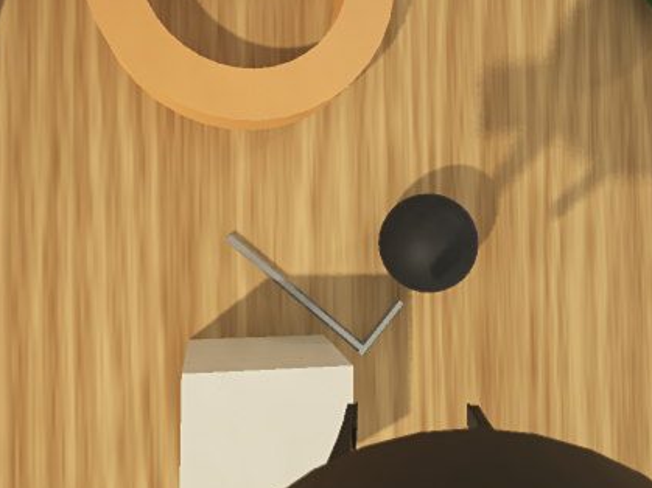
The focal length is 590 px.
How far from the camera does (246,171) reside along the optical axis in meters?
0.239

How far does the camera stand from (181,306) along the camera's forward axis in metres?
0.237

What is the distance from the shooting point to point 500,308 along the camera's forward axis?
10.33 inches

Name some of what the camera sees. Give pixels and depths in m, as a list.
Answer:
- ball (428,243): 0.214 m
- block (252,426): 0.190 m
- hex key (315,305): 0.243 m

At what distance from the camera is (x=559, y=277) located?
0.878 ft

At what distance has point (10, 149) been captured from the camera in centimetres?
22.3

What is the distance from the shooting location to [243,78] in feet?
0.702

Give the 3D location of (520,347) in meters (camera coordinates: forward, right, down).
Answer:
(0.265, 0.088, 0.047)

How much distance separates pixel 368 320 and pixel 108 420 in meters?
0.108

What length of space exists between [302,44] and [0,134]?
0.120 meters

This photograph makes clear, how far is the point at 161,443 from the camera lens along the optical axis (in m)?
0.237

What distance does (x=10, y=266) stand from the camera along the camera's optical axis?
0.225 m

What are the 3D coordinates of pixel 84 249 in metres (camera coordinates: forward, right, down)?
(0.229, -0.091, 0.002)
